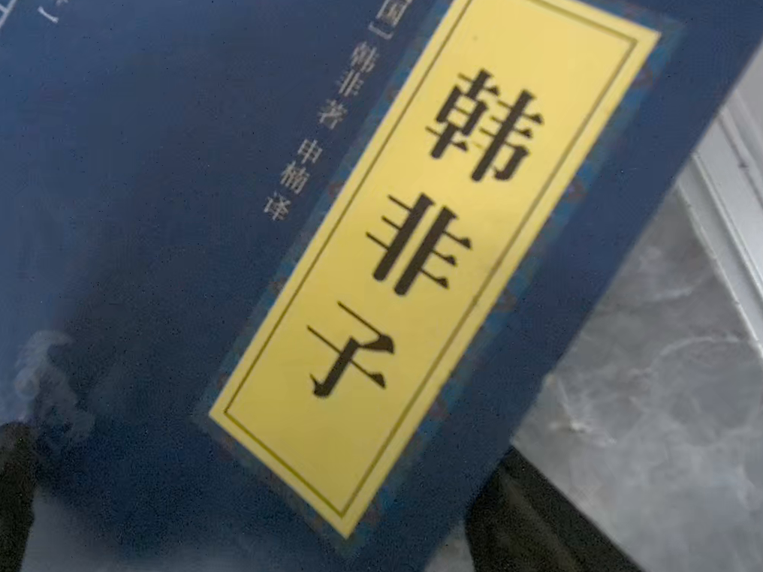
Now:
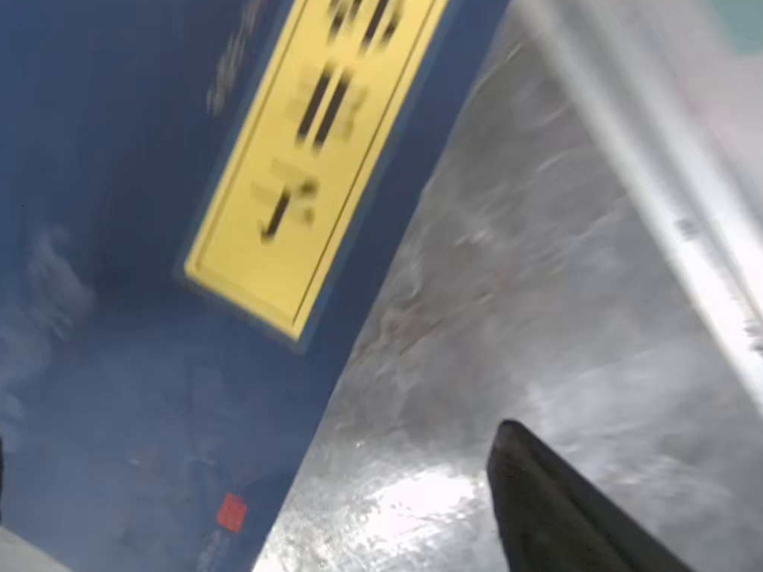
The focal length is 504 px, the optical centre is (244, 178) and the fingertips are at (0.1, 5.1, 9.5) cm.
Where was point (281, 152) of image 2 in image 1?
[352, 289]
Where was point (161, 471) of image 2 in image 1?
out of view
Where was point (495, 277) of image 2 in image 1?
[596, 480]
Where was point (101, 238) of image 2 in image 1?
[110, 353]
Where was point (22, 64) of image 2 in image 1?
[46, 120]
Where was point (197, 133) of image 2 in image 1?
[248, 244]
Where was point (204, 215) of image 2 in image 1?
[243, 350]
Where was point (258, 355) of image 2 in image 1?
[289, 546]
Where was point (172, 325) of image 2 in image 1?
[184, 483]
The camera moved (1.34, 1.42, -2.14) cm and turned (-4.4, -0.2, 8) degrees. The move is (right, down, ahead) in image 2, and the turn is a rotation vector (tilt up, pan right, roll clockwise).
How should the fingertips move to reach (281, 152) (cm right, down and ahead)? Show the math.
Match in image 1: (352, 289)
Lens distortion: small
Without the rotation = (352, 289) rotated by (4.4, 0.2, -8) degrees = (364, 233)
Shift in x = 364 - 281 = 83 px
Pixels from centre = 364 - 244 = 120 px
Depth = (focal length * move right - pixels from centre * move ahead) / shift = (504 * 1.34 - 120 * (-2.14)) / 83 = (675.36 - (-256.8)) / 83 = 932.16 / 83 = 11.2 cm
Right of the camera = (x - centre x) * depth / focal length = (281 - 244) * 11.2 / 504 = 0.8 cm
Down from the camera = (y - centre y) * depth / focal length = (152 - 178) * 11.2 / 504 = -0.6 cm
From the fingertips = (right, down, depth) - fingertips = (0.8, -0.6, 11.2) - (0.1, 5.1, 9.5) = (0.7, -5.7, 1.7) cm
Would closing now pinch that exact spot? no
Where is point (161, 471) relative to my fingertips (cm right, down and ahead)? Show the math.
Match in image 1: out of view, so can't triangulate
Depth by eye ≈ 11.9 cm
Right of the camera ≈ -2.0 cm
Down from the camera ≈ 6.5 cm
From the fingertips = (right, down, depth) - fingertips = (-2.0, 6.5, 11.9) - (0.1, 5.1, 9.5) = (-2.1, 1.4, 2.4) cm
Would closing now pinch that exact spot? no
